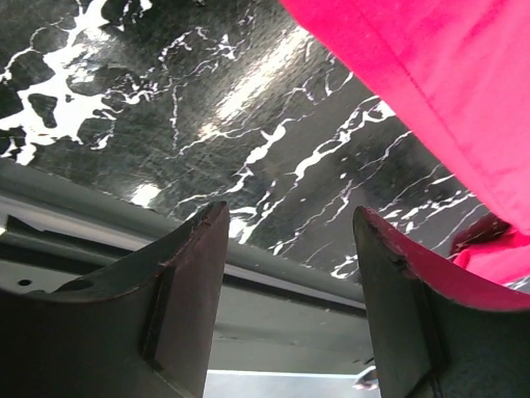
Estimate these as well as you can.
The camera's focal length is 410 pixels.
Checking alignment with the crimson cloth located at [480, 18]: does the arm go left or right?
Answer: right
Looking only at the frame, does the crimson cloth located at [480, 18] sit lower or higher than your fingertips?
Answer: higher
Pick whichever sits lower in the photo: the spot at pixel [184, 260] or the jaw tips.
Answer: the spot at pixel [184, 260]
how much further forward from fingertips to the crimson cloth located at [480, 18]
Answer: about 0.105 m
